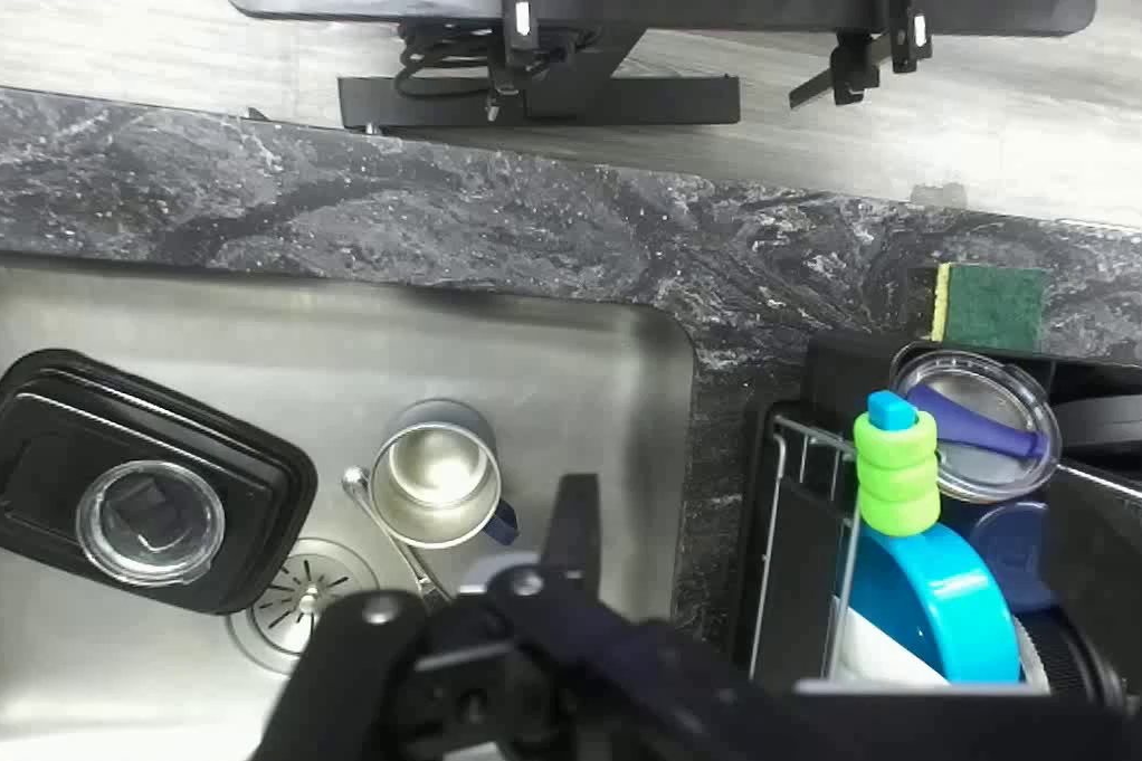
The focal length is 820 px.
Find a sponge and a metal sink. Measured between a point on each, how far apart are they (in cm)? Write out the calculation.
Sponge: at (997, 304), depth ≈ 56.9 cm
Metal sink: at (586, 369), depth ≈ 67.4 cm
Offset in the image plane ≈ 29.9 cm
Depth offset = 67.4 − 56.9 = 10.5 cm
Distance = √(offset in the image plane² + depth offset²) = √(29.9² + 10.5²) = 31.7 cm
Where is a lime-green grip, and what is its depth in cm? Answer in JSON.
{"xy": [896, 469], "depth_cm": 37.1}
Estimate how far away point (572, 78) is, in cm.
100.1
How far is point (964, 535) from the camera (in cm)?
43.1
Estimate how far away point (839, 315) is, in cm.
55.9
